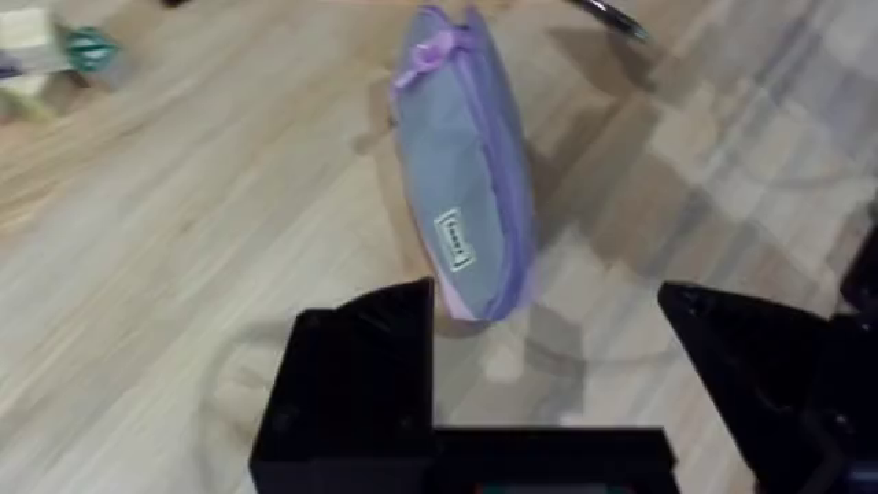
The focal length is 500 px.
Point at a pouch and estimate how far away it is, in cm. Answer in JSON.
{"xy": [461, 179], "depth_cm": 32.4}
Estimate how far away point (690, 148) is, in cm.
44.3
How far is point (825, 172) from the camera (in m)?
0.456
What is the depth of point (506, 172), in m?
0.305
